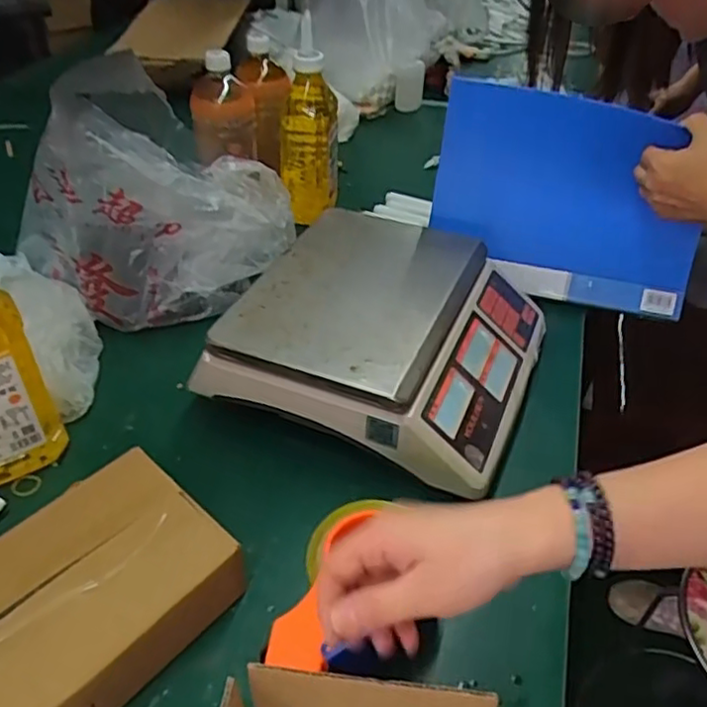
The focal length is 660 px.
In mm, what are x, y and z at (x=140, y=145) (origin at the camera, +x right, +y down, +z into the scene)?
(-223, -218, 682)

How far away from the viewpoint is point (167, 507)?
0.49 m

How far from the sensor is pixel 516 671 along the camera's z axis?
0.47 meters

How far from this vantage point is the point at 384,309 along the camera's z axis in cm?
63.4

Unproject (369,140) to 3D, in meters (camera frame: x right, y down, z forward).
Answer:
(0.029, -0.379, 1.163)

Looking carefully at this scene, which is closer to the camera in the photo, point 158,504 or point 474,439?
point 158,504

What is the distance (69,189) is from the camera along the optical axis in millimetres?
661

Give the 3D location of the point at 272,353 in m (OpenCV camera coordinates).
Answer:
(-0.070, 0.000, 0.572)

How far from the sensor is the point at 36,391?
0.57 m

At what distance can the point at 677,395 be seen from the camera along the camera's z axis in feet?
4.13

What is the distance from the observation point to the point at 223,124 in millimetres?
850

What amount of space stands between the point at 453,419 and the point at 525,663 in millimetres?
200

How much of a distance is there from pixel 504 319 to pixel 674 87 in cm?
81.8

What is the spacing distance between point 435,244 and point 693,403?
0.81 metres

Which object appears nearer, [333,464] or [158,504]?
[158,504]

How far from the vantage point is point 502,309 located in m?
0.71

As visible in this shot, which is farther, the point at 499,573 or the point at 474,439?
the point at 474,439

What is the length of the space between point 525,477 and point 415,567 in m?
0.67

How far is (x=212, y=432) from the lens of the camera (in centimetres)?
63.5

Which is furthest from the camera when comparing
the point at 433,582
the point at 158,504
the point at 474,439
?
the point at 474,439

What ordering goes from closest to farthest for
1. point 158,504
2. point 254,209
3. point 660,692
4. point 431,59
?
point 158,504
point 254,209
point 660,692
point 431,59

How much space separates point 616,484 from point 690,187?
433 mm

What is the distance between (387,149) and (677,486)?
36.31 inches
